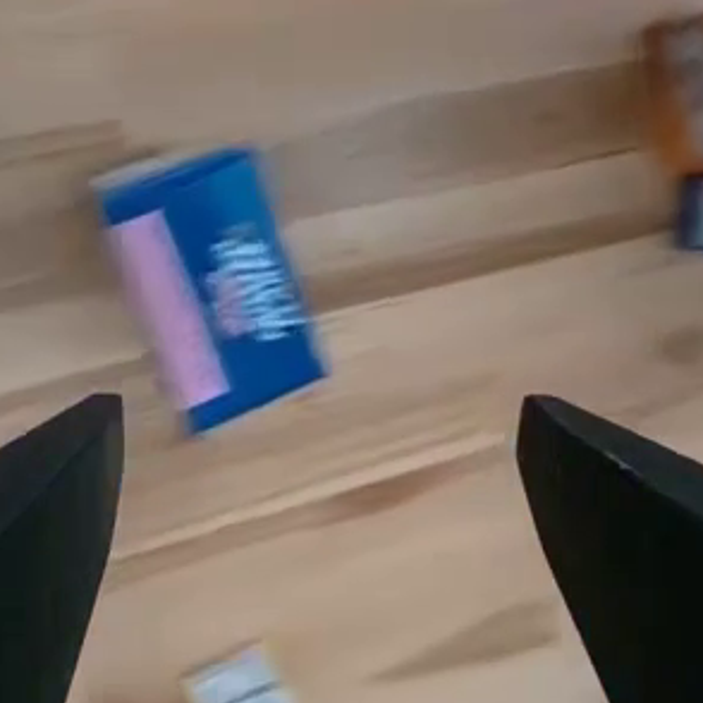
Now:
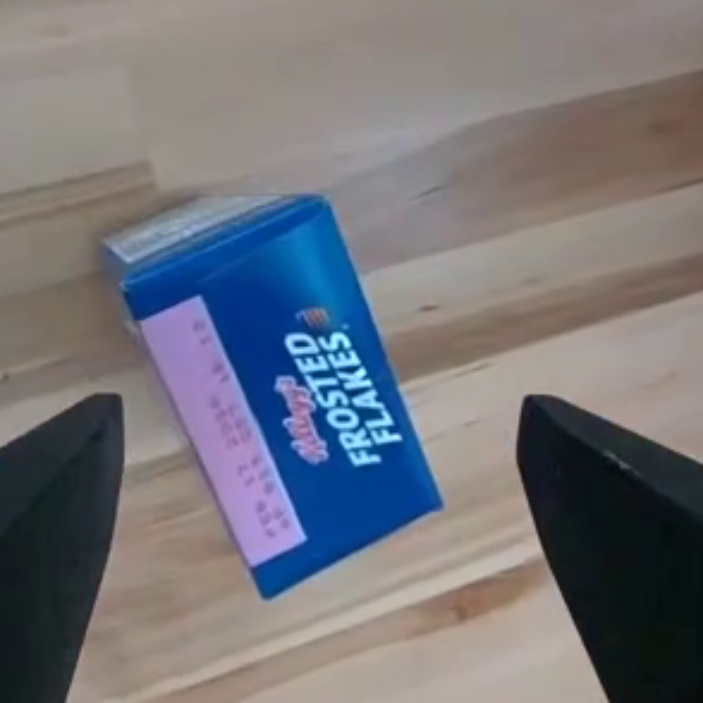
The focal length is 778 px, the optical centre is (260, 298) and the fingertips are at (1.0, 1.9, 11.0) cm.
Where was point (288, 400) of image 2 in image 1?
[220, 289]
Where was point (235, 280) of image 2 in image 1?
[188, 200]
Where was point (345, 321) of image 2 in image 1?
[267, 235]
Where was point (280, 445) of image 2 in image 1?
[214, 322]
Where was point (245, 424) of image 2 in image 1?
[190, 304]
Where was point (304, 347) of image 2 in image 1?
[233, 251]
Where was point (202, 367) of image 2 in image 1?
[160, 260]
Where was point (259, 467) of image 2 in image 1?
[199, 336]
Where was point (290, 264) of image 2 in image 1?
[229, 191]
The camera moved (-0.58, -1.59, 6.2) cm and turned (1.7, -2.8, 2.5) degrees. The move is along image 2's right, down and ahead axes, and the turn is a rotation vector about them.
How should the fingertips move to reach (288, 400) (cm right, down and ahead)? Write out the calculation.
Same point in image 1: (220, 289)
Lens distortion: small
Corrected for the turn = (220, 289) rotated by (-1.7, 2.8, -2.5) degrees = (258, 313)
Shift in y = 313 - 400 = -87 px
Pixels from centre = 313 - 298 = 15 px
Depth = (focal length * move down - pixels from centre * move ahead) / shift = (778 * (-1.59) - 15 * 6.2) / (-87) = (-1237.02 - 93) / (-87) = -1330.02 / (-87) = 15.3 cm
Right of the camera = (x - centre x) * depth / focal length = (288 - 260) * 15.3 / 778 = 0.6 cm
Down from the camera = (y - centre y) * depth / focal length = (400 - 298) * 15.3 / 778 = 2.0 cm
Offset = (right, down, depth) - fingertips = (0.6, 2.0, 15.3) - (1.0, 1.9, 11.0) = (-0.4, 0.1, 4.3) cm
Between the fingers? no
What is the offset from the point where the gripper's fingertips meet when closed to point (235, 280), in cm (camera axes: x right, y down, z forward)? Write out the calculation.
Same point in image 1: (188, 200)
Lens distortion: small
Corrected for the turn = (188, 200) rotated by (-1.7, 2.8, -2.5) degrees = (223, 226)
Shift in y = 226 - 280 = -54 px
Pixels from centre = 226 - 298 = -72 px
Depth = (focal length * move down - pixels from centre * move ahead) / shift = (778 * (-1.59) - (-72) * 6.2) / (-54) = (-1237.02 - (-446.4)) / (-54) = -790.62 / (-54) = 14.6 cm
Right of the camera = (x - centre x) * depth / focal length = (235 - 260) * 14.6 / 778 = -0.5 cm
Down from the camera = (y - centre y) * depth / focal length = (280 - 298) * 14.6 / 778 = -0.3 cm
Offset = (right, down, depth) - fingertips = (-0.5, -0.3, 14.6) - (1.0, 1.9, 11.0) = (-1.5, -2.2, 3.6) cm
Between the fingers? no
